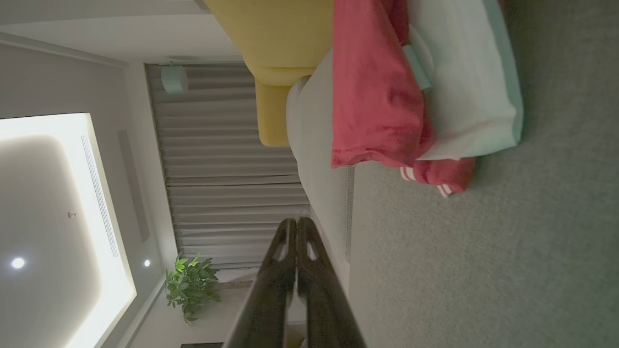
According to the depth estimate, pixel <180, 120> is 3.54 m from the camera.
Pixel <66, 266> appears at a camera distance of 2.31 m.
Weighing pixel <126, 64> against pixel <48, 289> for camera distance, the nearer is pixel <48, 289>.
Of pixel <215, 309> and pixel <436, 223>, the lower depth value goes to pixel <436, 223>.
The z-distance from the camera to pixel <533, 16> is 0.12 m.
